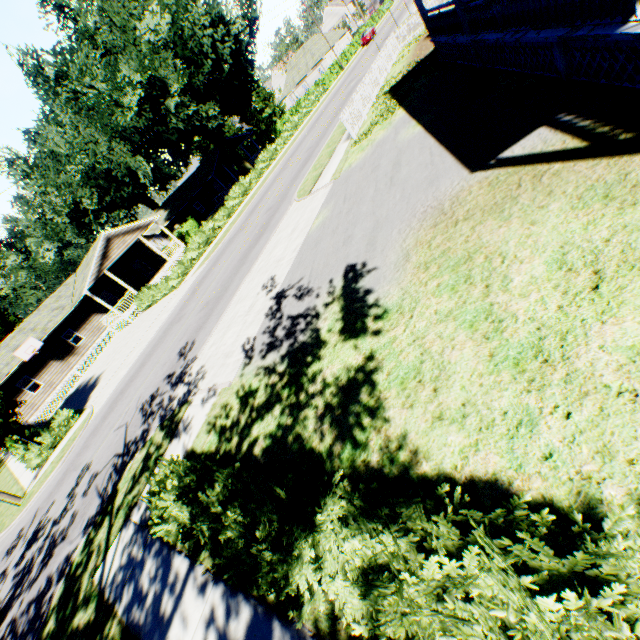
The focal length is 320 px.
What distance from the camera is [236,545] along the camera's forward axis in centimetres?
411

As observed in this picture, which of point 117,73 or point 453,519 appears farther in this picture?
point 117,73

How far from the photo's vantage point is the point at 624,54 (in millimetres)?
5059

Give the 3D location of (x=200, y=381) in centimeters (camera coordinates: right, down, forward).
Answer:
(-363, 187, 971)

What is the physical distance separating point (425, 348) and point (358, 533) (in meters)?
2.64

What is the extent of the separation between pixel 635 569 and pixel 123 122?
38.4m

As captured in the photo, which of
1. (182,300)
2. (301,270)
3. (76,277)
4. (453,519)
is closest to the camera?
(453,519)

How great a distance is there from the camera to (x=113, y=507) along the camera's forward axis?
820 cm

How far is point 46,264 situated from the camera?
62.7 meters

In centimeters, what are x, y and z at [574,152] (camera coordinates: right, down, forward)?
(417, -274, 524)

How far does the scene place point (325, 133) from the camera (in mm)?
24031

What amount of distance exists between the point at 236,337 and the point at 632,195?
9134 mm

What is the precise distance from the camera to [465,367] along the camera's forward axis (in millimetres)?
4133

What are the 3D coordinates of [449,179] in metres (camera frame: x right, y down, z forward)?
(3.00, -3.25, 7.41)

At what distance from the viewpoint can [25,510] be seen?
45.8ft

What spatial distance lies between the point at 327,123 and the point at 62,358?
31175 mm

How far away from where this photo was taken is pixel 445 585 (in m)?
2.44

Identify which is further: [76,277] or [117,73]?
[76,277]

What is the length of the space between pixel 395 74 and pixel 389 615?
25.2 m

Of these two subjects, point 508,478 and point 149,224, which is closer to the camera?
point 508,478

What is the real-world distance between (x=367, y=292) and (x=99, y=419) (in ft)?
50.6

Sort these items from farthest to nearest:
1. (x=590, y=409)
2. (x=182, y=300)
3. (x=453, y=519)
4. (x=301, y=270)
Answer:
(x=182, y=300) → (x=301, y=270) → (x=590, y=409) → (x=453, y=519)

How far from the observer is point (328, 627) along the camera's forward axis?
3.22 meters
